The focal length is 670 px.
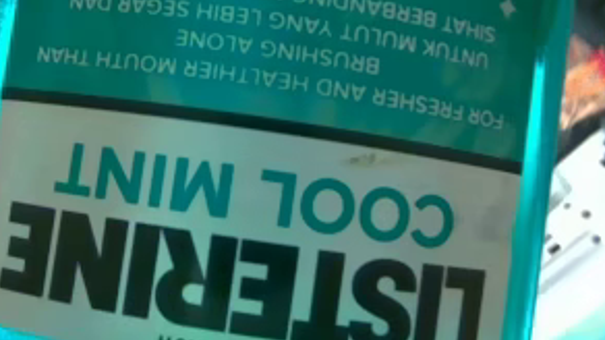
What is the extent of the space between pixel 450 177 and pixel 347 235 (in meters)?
0.014

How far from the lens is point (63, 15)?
0.245 ft

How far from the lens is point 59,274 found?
0.240ft

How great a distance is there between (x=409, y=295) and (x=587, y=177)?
1.383 feet

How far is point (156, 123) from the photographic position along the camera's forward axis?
7.2cm

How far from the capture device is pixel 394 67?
0.076 meters

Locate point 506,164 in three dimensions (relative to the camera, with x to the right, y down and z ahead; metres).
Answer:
(0.023, -0.001, 0.082)

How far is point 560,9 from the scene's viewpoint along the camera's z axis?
0.086 meters

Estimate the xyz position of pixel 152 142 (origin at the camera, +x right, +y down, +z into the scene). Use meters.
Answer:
(-0.017, -0.003, 0.072)

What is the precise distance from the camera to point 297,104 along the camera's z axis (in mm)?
73

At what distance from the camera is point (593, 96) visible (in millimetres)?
2802

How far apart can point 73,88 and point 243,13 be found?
2.1 cm

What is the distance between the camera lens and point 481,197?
0.080 metres

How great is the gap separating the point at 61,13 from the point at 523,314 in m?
0.065

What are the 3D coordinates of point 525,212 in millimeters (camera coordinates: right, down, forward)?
(26, 5, 83)

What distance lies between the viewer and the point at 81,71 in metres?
0.073
